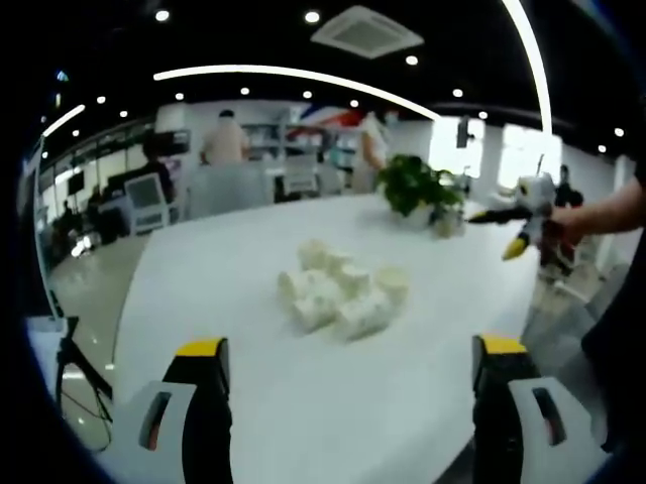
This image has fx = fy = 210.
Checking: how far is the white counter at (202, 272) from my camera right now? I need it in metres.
0.488 metres
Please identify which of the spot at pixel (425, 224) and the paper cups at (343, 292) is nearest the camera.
The paper cups at (343, 292)
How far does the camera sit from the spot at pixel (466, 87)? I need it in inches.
114.8 inches
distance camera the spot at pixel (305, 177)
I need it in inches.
111.9 inches
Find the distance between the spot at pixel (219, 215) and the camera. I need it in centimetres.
96.7 centimetres
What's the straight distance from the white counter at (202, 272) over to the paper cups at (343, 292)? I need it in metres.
0.402 metres
